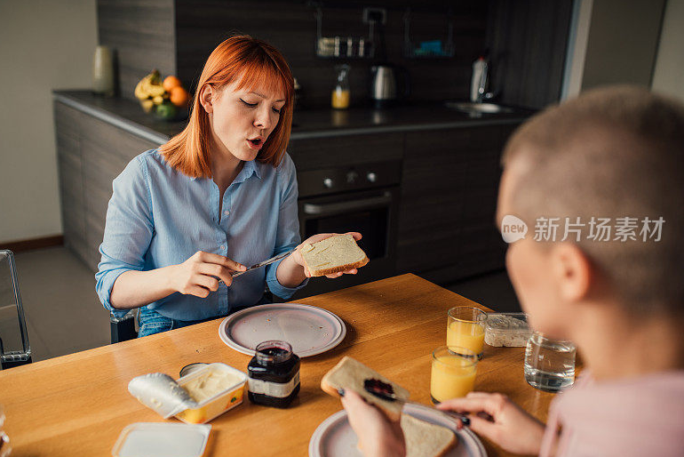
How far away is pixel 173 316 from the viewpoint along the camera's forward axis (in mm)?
1560

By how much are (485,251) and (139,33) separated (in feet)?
7.63

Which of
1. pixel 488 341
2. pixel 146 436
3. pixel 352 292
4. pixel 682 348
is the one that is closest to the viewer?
pixel 682 348

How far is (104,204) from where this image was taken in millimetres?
2967

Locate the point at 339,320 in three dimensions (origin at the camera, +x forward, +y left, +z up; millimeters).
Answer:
(1317, 5, -205)

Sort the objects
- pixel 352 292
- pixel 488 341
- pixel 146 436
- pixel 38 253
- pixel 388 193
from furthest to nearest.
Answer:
pixel 38 253 > pixel 388 193 > pixel 352 292 > pixel 488 341 > pixel 146 436

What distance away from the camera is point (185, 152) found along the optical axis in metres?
1.55

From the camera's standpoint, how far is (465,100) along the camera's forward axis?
410cm

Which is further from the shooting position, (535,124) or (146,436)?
(146,436)

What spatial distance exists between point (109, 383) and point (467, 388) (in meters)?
0.64

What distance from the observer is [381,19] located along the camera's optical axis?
3543 mm

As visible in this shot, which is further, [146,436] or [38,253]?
[38,253]

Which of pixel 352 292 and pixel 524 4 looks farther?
pixel 524 4

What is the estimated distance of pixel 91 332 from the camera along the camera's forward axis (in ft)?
9.03

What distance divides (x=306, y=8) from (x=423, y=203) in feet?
4.04

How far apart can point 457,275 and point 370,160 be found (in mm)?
1061

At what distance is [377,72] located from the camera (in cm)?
347

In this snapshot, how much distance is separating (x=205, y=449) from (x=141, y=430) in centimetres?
11

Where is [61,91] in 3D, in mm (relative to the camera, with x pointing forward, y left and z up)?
(3528, 1676, 821)

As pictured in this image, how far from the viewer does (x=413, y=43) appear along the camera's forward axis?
374cm

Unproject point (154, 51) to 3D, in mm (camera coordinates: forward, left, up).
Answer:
(2980, 949, 895)

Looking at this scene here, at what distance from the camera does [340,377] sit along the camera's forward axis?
3.09 ft

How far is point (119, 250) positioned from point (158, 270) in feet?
0.53
